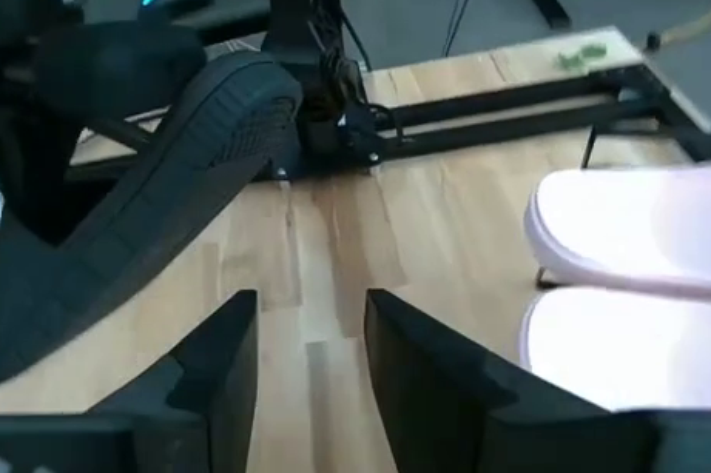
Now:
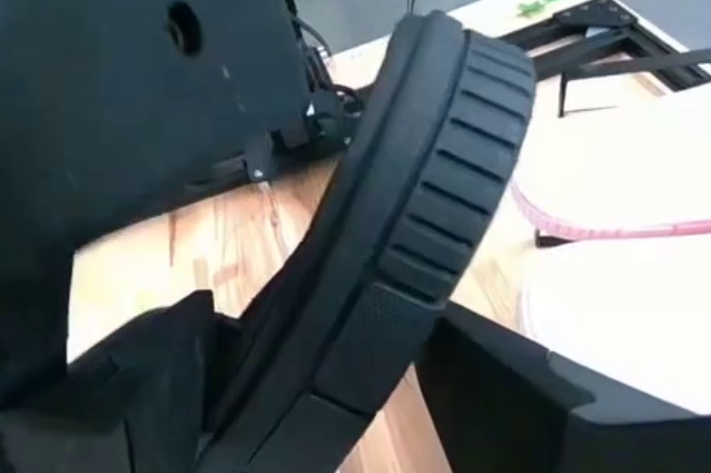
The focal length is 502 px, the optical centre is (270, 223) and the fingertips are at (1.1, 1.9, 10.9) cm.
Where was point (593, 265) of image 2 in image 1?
[590, 309]
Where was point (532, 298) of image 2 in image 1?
[531, 329]
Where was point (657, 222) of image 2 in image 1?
[658, 273]
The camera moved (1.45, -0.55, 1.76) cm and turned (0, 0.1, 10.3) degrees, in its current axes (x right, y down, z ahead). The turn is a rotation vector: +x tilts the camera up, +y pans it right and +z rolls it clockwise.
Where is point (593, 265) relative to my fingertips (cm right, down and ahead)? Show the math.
Match in image 1: (590, 309)
Lens distortion: small
Without the rotation = (590, 309) rotated by (0, -0.1, -10.3) degrees = (599, 250)
Disparity in y = 250 - 265 = -15 px
Pixels from centre = 250 - 223 = 27 px
Depth = (focal length * move down - pixels from centre * move ahead) / disparity = (502 * (-0.55) - 27 * 1.76) / (-15) = (-276.1 - 47.52) / (-15) = -323.62 / (-15) = 21.6 cm
Right of the camera = (x - centre x) * depth / focal length = (593 - 270) * 21.6 / 502 = 13.9 cm
Down from the camera = (y - centre y) * depth / focal length = (265 - 223) * 21.6 / 502 = 1.8 cm
Offset = (right, down, depth) - fingertips = (13.9, 1.8, 21.6) - (1.1, 1.9, 10.9) = (12.8, -0.1, 10.7) cm
Would closing now pinch that exact spot? no
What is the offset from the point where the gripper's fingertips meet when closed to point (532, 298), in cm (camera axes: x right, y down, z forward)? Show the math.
Match in image 1: (531, 329)
Lens distortion: small
Without the rotation = (531, 329) rotated by (0, -0.1, -10.3) degrees = (545, 281)
Disparity in y = 281 - 298 = -17 px
Pixels from centre = 281 - 223 = 58 px
Depth = (focal length * move down - pixels from centre * move ahead) / disparity = (502 * (-0.55) - 58 * 1.76) / (-17) = (-276.1 - 102.08) / (-17) = -378.18 / (-17) = 22.2 cm
Right of the camera = (x - centre x) * depth / focal length = (532 - 270) * 22.2 / 502 = 11.6 cm
Down from the camera = (y - centre y) * depth / focal length = (298 - 223) * 22.2 / 502 = 3.3 cm
Offset = (right, down, depth) - fingertips = (11.6, 3.3, 22.2) - (1.1, 1.9, 10.9) = (10.5, 1.4, 11.3) cm
Would closing now pinch that exact spot? no
